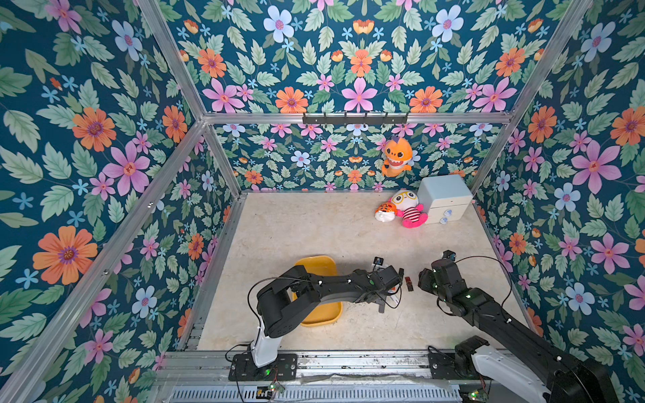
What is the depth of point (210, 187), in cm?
105.2
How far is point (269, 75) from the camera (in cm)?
84.5
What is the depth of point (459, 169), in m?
1.171
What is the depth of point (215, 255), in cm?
106.6
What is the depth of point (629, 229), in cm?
59.1
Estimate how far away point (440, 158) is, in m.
1.123
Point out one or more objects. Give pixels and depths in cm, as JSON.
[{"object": "white pink striped plush doll", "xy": [405, 202], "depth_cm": 109.9}, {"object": "small tiger plush toy", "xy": [386, 211], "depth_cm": 107.6}, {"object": "orange dinosaur plush toy", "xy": [398, 151], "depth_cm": 97.9}, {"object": "white mini drawer cabinet", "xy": [443, 199], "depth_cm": 100.8}]
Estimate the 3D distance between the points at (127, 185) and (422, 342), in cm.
98.2
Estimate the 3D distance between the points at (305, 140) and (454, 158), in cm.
67.8
